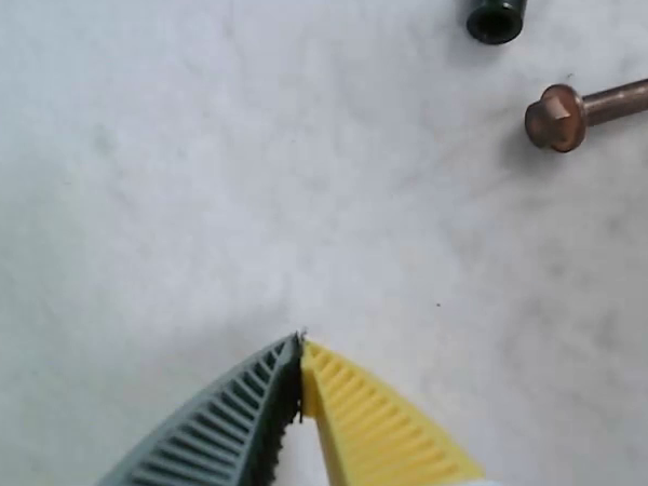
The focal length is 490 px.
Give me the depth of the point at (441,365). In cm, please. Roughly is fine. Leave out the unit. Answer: 14
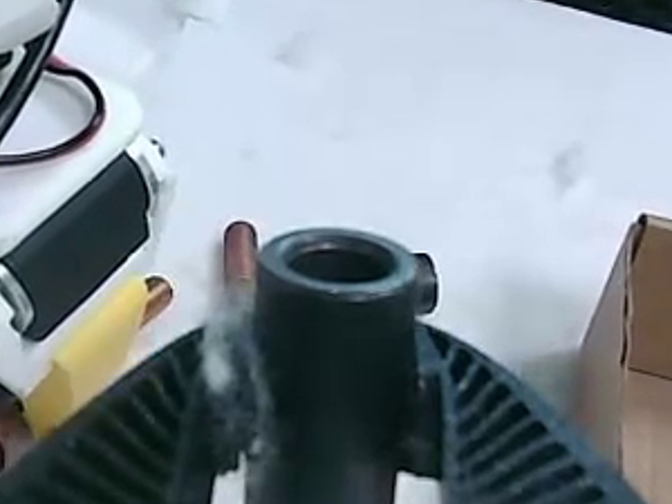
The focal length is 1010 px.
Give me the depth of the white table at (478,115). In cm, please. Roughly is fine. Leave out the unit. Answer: 38
